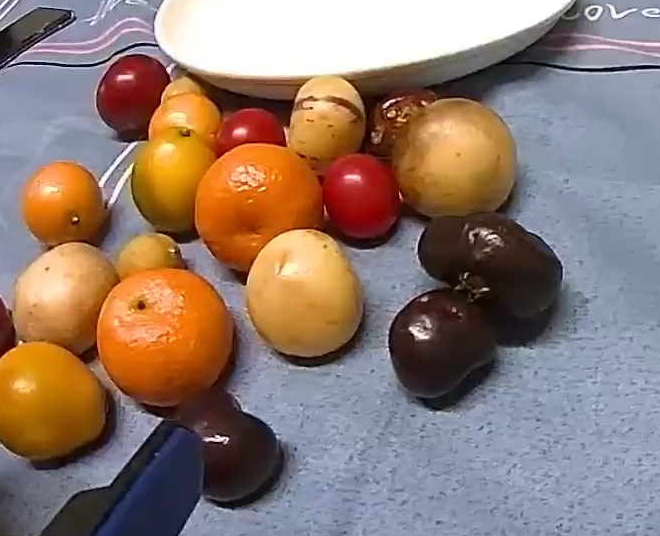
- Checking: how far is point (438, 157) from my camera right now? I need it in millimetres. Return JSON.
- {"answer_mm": 206}
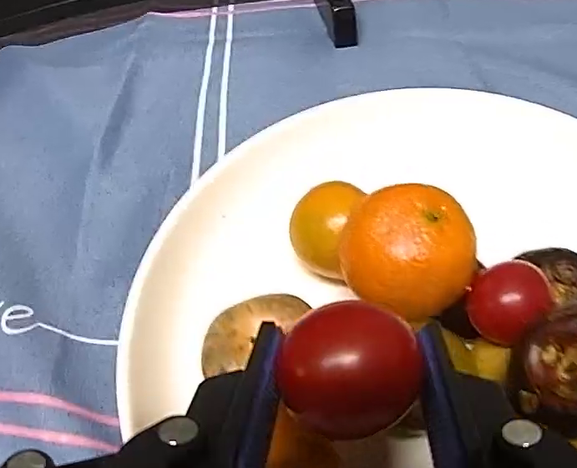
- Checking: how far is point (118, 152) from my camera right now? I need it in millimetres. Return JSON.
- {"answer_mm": 273}
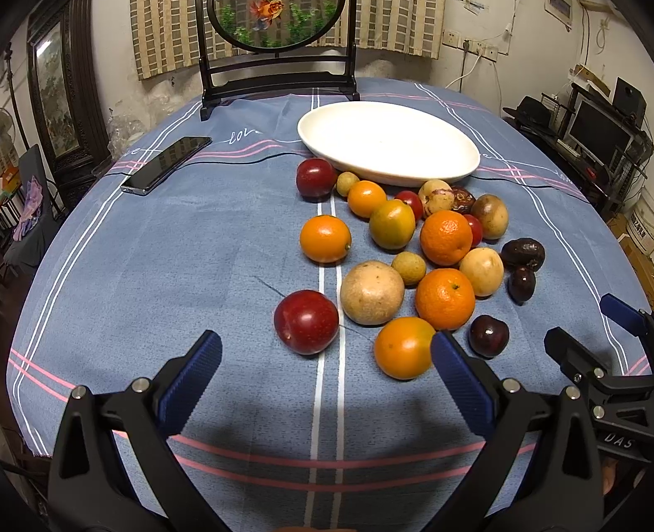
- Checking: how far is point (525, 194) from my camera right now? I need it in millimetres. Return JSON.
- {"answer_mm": 276}
